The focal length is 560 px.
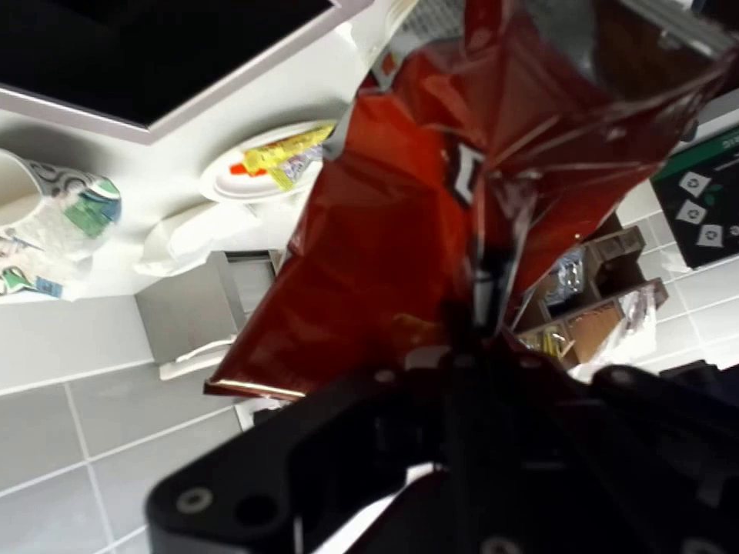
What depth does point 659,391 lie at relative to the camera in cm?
11.7

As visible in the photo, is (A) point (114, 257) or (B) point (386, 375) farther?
(A) point (114, 257)

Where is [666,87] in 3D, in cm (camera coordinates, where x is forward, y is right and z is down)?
(11.5, 5.9, -3.8)

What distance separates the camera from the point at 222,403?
0.906 meters

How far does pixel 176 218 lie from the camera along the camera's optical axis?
54.4 cm

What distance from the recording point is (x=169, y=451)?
31.18 inches

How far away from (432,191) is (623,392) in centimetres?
6.4

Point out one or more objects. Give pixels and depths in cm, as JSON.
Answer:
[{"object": "crumpled packet", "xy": [392, 222], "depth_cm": 14.7}]

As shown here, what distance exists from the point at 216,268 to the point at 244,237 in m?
0.064

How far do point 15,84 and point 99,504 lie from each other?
1.835ft

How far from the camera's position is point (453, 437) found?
9.4 centimetres

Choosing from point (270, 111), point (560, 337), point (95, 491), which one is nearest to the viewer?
point (270, 111)

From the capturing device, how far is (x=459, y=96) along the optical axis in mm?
128

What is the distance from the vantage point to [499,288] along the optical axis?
0.130 metres

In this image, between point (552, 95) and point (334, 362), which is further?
point (334, 362)

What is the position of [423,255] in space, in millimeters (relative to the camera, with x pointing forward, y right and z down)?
(146, 14, -6)

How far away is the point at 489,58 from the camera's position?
0.123 metres

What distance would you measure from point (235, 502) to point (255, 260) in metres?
0.744
